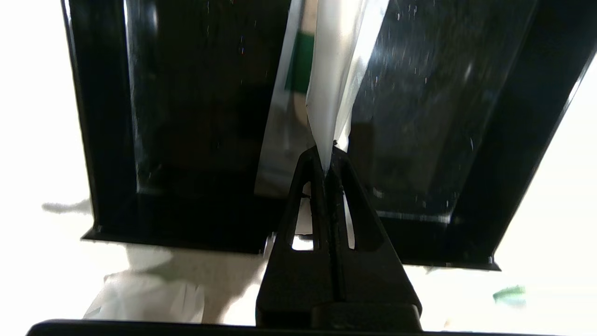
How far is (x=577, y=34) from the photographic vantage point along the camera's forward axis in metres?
0.128

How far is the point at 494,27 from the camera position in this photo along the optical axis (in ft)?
0.497

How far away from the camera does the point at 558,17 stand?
0.136 meters

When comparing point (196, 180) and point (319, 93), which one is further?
point (196, 180)

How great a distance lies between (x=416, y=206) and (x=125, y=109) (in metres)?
0.172

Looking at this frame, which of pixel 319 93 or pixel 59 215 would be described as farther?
pixel 59 215

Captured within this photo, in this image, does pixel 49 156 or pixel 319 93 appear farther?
pixel 49 156

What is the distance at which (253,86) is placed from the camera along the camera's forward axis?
15.4 centimetres

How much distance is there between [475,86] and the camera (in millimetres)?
162

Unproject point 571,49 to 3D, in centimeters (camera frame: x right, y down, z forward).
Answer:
(11.7, -5.2, 13.0)

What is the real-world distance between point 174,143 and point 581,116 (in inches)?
9.56

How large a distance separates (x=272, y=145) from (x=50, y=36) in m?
0.118

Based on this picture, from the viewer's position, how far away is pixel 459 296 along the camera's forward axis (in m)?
0.224

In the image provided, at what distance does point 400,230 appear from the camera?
0.595ft

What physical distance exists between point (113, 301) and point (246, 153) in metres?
0.124

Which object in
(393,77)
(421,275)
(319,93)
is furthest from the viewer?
(421,275)

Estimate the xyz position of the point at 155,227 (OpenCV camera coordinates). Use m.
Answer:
(-0.073, 0.029, 0.151)

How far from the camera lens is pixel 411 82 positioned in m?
0.161

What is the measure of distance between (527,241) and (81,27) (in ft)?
0.942

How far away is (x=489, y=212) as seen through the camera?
0.549 feet

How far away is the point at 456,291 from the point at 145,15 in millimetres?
261

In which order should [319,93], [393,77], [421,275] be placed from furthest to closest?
[421,275] > [393,77] > [319,93]

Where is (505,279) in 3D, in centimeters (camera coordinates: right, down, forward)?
(15.4, 8.2, 22.6)
